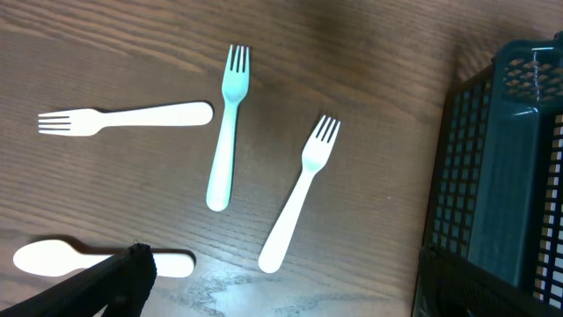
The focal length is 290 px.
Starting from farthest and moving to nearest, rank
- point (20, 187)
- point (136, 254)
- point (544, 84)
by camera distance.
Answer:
point (20, 187) → point (544, 84) → point (136, 254)

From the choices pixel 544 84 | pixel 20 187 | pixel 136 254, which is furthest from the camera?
pixel 20 187

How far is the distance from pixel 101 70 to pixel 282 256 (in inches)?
10.10

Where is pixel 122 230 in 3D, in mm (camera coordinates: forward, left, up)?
(275, 157, -69)

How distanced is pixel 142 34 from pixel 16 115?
0.475ft

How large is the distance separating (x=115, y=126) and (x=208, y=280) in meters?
0.18

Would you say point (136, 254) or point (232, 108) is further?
point (232, 108)

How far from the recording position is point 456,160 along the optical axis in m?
0.25

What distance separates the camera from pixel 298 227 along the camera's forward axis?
283 mm

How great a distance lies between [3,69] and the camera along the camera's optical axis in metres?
0.28

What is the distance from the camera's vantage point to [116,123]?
0.28 m

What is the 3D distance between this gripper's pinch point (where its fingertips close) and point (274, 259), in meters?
0.20

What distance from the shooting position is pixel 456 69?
296mm

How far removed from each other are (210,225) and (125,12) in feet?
0.75

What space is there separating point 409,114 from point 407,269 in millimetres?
157

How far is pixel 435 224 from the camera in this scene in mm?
271

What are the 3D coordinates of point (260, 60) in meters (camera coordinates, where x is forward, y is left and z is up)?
(0.288, 0.023, 0.099)

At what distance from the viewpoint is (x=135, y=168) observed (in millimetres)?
278

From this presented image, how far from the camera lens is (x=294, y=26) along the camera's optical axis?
0.29 meters

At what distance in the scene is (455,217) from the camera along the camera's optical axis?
239 millimetres

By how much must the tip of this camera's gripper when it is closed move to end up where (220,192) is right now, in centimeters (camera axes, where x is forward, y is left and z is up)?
(18.2, 6.1, 0.1)

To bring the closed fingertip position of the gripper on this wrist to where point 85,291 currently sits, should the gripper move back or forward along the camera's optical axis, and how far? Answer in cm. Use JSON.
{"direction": "back", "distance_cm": 2.9}

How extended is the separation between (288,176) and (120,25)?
225 mm

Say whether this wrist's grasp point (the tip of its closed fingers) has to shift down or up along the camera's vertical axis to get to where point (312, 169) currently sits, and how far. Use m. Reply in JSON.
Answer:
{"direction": "up", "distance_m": 0.023}

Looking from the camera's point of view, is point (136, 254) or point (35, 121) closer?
point (136, 254)

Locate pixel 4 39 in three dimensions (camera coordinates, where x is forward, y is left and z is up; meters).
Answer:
(0.278, 0.274, 0.117)

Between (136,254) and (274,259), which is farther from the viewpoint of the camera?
(274,259)
